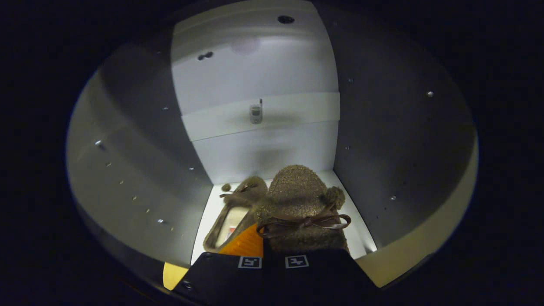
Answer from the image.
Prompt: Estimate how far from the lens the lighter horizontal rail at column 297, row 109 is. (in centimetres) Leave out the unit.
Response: 27.6

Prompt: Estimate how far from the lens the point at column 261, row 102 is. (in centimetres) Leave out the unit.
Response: 26.5

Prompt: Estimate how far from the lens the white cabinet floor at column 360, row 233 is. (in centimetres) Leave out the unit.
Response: 18.9

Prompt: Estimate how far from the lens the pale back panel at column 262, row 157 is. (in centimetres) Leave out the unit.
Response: 33.6

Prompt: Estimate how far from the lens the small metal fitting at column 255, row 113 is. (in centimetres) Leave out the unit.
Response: 27.6

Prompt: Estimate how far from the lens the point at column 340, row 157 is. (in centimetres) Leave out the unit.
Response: 31.2

